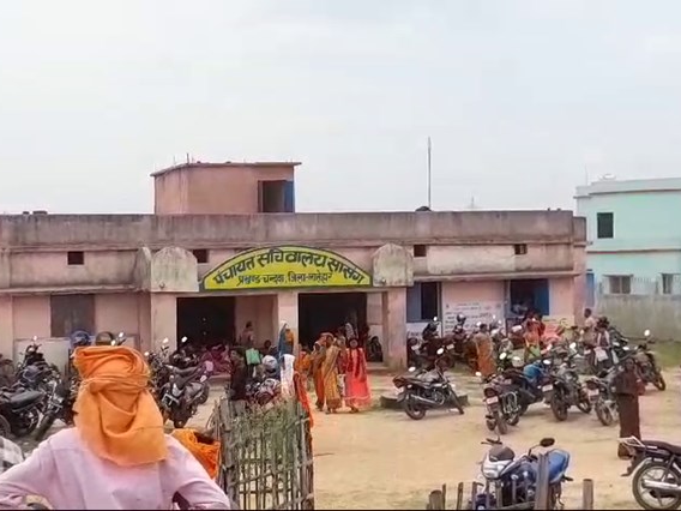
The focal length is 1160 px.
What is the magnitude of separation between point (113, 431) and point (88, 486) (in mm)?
196

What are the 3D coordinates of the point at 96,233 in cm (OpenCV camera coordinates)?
(-468, -43, 2218)

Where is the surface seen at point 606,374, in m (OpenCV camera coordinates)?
(3.78, 1.70, 16.73)

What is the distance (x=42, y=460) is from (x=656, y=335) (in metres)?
27.9

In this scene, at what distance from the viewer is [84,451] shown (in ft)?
12.1

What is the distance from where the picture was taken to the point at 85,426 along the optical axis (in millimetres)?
3725

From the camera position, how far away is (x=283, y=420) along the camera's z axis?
350 inches

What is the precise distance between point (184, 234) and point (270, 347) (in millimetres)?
2919

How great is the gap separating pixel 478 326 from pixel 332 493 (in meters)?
14.4

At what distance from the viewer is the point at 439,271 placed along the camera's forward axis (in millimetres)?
24928

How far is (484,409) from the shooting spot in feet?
56.3

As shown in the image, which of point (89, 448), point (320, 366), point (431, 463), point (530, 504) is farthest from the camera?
point (320, 366)

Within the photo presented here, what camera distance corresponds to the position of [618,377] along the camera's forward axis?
13615 mm

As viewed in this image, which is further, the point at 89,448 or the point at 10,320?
the point at 10,320

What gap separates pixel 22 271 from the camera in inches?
847

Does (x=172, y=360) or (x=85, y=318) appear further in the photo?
(x=85, y=318)

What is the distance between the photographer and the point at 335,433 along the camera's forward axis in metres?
15.2

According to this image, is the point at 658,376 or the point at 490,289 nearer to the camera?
the point at 658,376

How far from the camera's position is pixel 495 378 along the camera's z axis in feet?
51.5

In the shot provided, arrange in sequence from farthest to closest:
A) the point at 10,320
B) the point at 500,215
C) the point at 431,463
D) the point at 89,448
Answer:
1. the point at 500,215
2. the point at 10,320
3. the point at 431,463
4. the point at 89,448

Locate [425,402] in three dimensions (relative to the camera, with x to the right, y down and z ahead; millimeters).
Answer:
(1180, 2052, 16314)

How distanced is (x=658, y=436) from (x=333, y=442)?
398cm

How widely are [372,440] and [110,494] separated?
11.1 m
